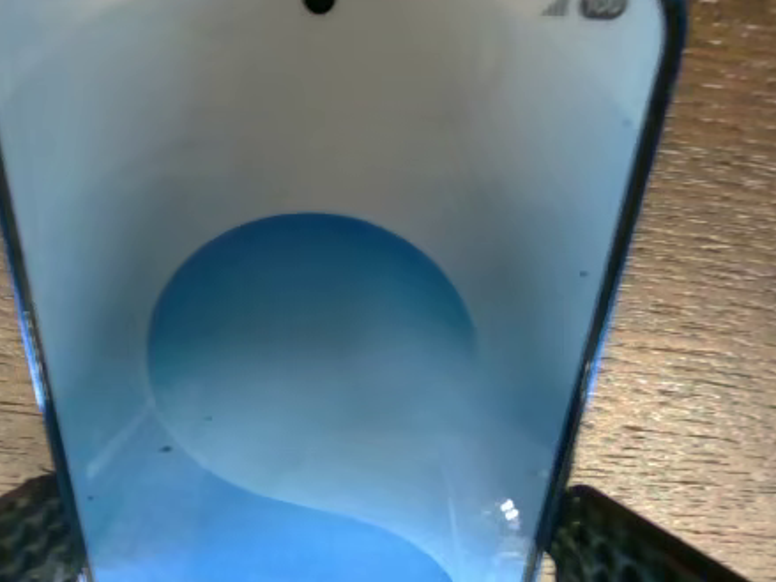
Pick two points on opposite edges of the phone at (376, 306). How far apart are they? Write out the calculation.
True span ≈ 8.1 cm
Edges: (18, 306), (608, 306)
Apparent span = 608 - 18 = 590 px
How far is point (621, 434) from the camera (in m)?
0.09
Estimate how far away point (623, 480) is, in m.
0.10
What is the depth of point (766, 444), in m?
0.10
